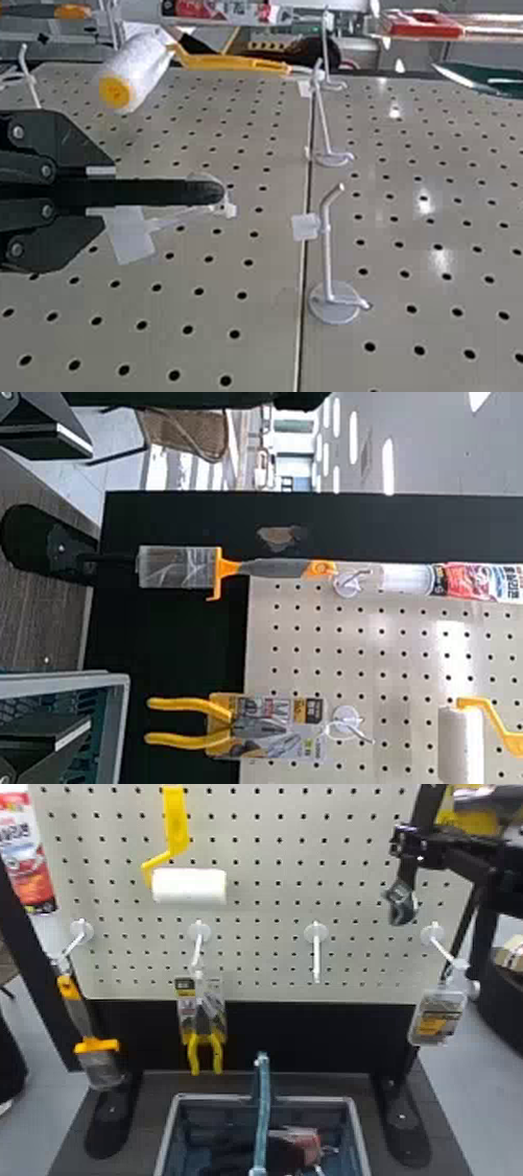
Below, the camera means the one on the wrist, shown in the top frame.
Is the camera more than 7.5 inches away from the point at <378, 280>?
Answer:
yes
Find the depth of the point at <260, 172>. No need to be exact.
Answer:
about 15 inches
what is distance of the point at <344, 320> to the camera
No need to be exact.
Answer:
about 10 inches
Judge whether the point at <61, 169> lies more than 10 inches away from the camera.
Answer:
no
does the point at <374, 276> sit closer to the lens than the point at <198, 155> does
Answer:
yes
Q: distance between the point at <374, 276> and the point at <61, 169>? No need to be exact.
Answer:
about 9 inches
